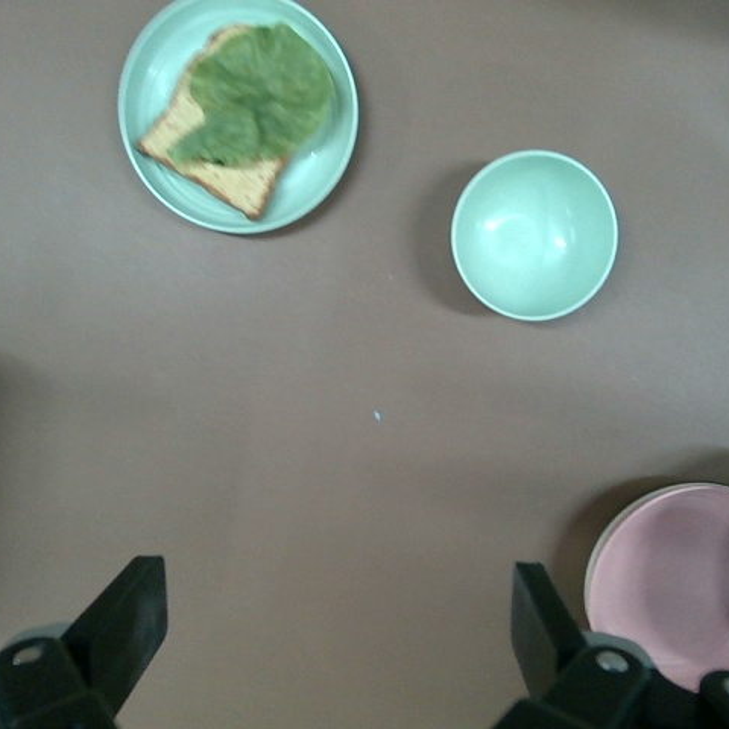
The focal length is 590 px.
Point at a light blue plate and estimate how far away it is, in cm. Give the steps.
Location: (181, 29)
Endpoints: (119, 116), (357, 116)
Apparent size = 357 - 119 = 238 px
Actual size ≈ 19.8 cm
Distance from the camera = focal length * actual size / apparent size = 590 * 19.8 / 238 = 49.1 cm
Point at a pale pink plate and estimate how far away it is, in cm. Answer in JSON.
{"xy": [667, 576], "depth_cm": 53.9}
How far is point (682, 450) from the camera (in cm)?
54.7
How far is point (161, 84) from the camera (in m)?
0.49
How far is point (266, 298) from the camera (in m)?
0.53
